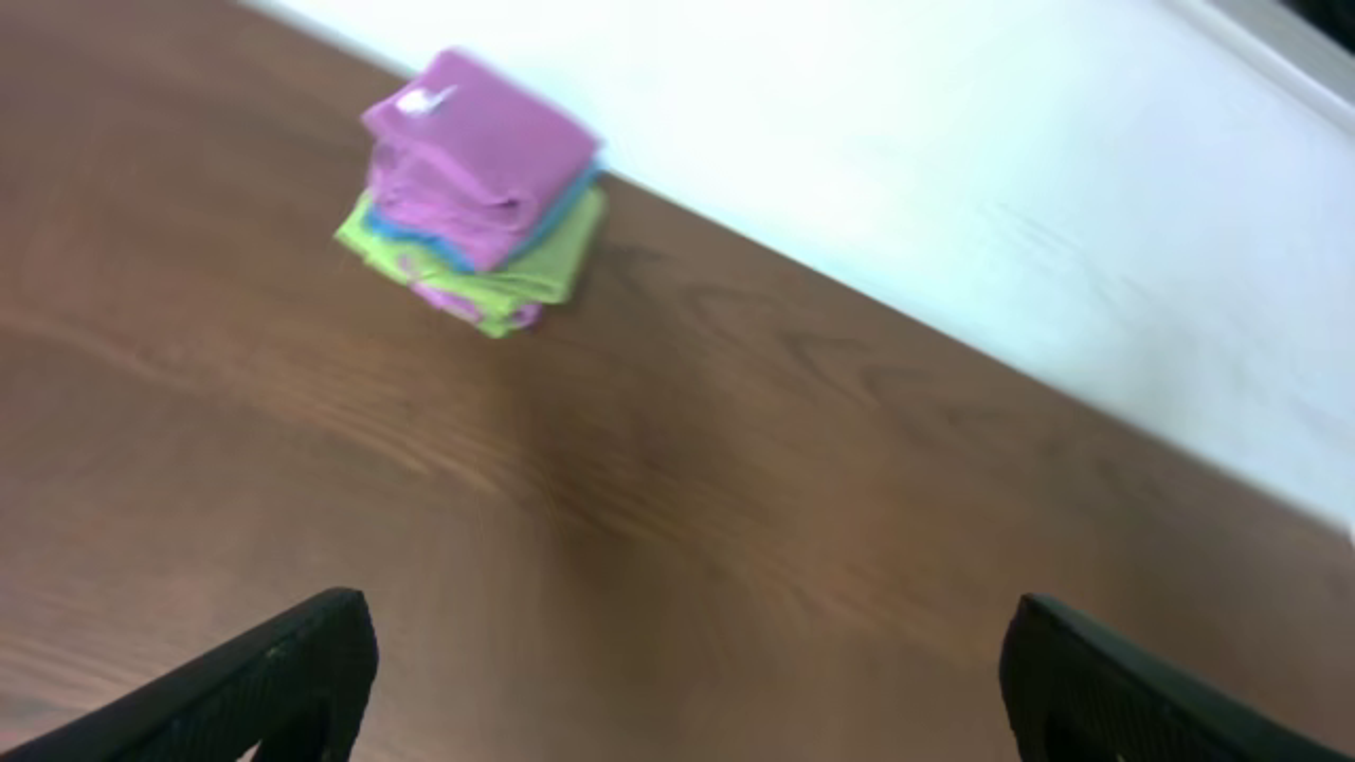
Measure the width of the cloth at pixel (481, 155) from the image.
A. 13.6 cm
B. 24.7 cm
A. 13.6 cm
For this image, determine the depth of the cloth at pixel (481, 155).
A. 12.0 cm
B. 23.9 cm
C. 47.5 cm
C. 47.5 cm
